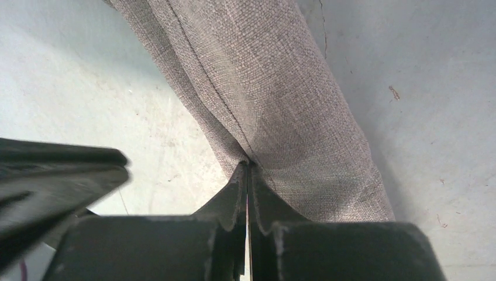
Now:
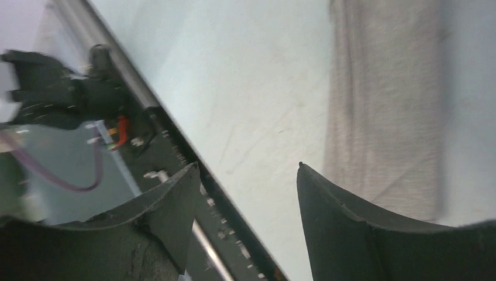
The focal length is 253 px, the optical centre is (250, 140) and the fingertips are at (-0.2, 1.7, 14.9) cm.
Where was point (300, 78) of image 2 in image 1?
[149, 108]
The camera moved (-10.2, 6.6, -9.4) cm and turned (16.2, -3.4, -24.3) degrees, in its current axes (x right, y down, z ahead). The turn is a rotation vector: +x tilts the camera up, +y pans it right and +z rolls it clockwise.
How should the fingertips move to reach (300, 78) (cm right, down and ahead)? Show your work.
In image 1: (149, 108)
Lens distortion: small
Without the rotation = (149, 108) rotated by (-16.2, 3.4, 24.3) degrees = (174, 143)
Parallax in x = 174 - 300 = -126 px
Pixels from centre = 174 - 250 = -76 px
Depth = (focal length * move right - pixels from centre * move ahead) / parallax = (253 * (-10.2) - (-76) * (-9.4)) / (-126) = (-2580.6 - 714.4) / (-126) = -3295 / (-126) = 26.2 cm
Right of the camera: about 5.3 cm
Down from the camera: about -6.5 cm
From the fingertips = (right, down, depth) - fingertips = (5.3, -6.5, 26.2) - (-0.2, 1.7, 14.9) = (5.5, -8.2, 11.3) cm
Between the fingers? no
